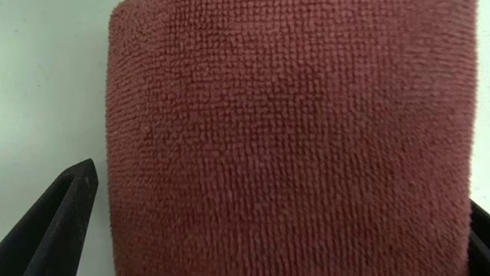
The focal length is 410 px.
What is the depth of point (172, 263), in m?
0.089
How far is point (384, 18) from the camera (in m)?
0.078
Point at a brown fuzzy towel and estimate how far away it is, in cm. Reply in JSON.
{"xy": [292, 84], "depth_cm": 7.8}
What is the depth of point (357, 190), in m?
0.078
